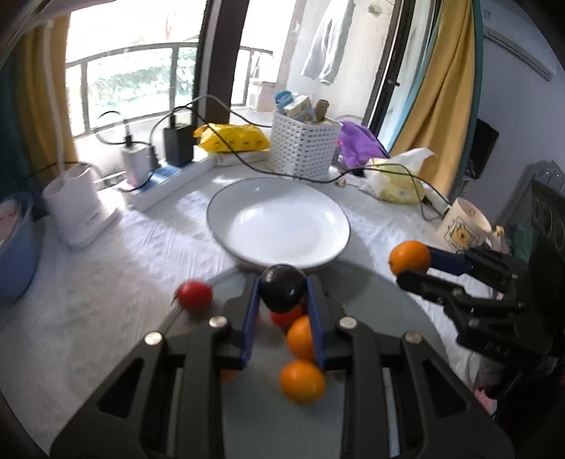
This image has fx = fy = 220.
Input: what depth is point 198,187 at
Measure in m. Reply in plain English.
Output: The z-distance from the camera to point 198,187 is 0.329 m.
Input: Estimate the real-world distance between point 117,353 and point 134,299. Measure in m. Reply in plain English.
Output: A string stretched from point 117,353 to point 134,299 would measure 0.061 m.
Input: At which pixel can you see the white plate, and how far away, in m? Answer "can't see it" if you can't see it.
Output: 226,201, 0.282 m
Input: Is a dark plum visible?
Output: yes
